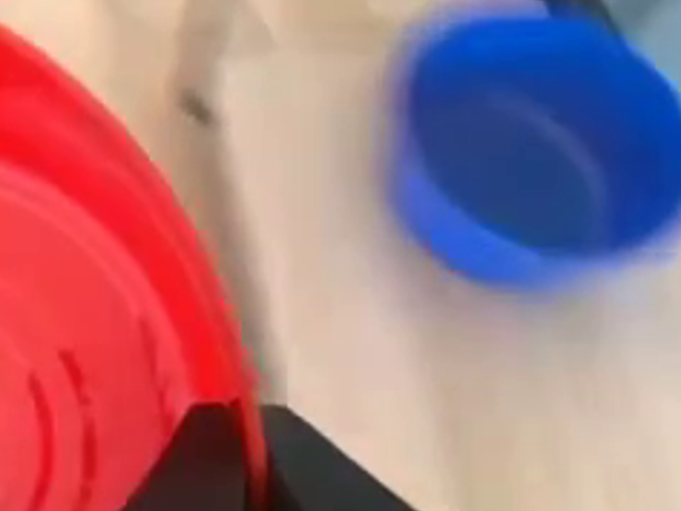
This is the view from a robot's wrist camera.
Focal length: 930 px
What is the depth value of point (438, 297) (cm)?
46.2 cm
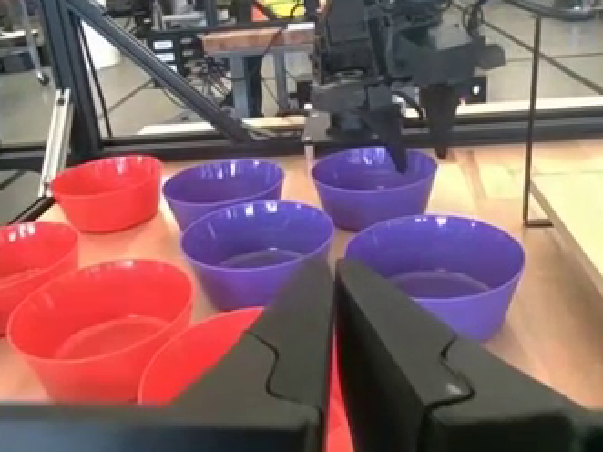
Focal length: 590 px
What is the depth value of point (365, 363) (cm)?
8.6 cm
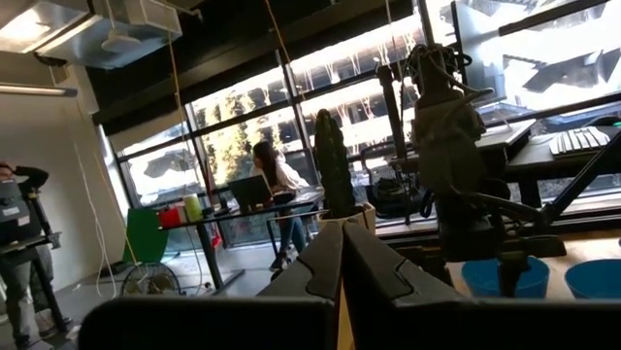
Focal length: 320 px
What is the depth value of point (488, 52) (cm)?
139.0 cm
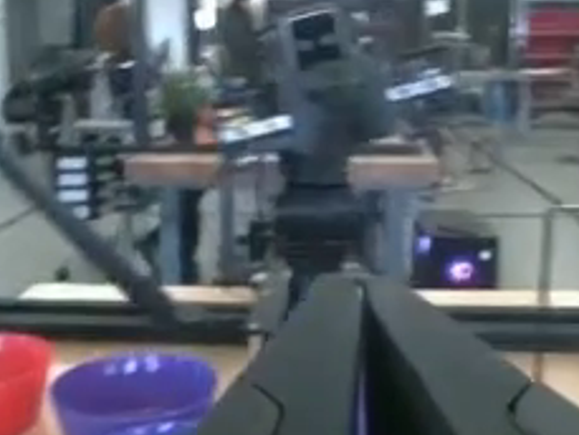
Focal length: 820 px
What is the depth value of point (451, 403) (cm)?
7.4 cm
